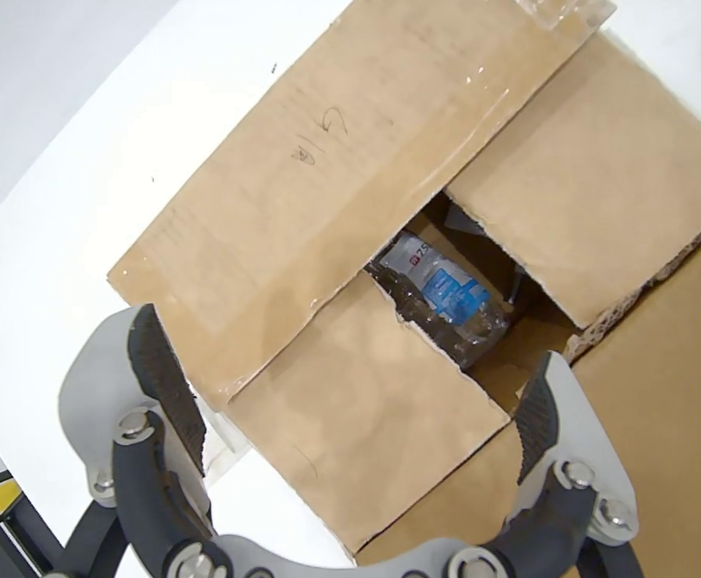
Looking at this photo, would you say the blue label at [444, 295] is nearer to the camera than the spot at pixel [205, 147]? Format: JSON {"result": true}
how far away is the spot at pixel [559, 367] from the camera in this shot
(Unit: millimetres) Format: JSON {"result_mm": 105}
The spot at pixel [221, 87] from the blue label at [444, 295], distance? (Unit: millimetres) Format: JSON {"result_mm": 327}
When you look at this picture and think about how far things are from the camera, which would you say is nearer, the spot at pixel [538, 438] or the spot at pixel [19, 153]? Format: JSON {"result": "spot at pixel [538, 438]"}
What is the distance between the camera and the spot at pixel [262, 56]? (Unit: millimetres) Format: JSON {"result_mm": 413}
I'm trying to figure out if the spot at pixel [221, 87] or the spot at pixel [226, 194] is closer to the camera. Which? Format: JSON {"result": "spot at pixel [226, 194]"}
